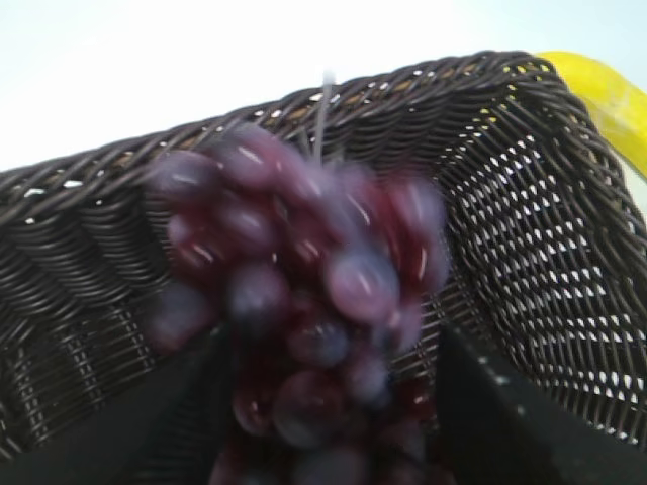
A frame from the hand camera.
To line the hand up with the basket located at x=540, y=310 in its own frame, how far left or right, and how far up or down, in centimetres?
10.5 cm to the right / 5.7 cm down
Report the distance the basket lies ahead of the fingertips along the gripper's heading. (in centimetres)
approx. 11.8 cm
